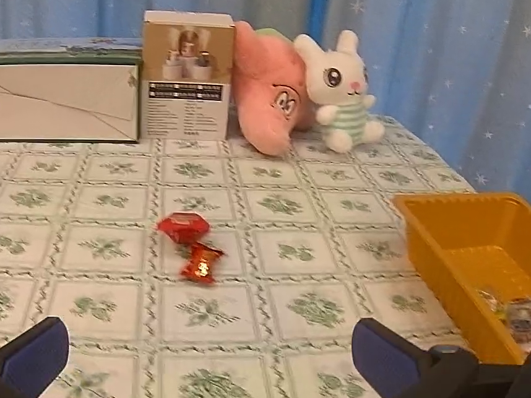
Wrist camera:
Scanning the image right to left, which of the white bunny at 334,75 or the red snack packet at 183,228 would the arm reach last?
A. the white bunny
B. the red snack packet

B.

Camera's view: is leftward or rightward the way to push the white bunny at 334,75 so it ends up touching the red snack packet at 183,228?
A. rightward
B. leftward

B.

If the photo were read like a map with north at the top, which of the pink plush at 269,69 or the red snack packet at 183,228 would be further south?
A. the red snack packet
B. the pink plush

A.

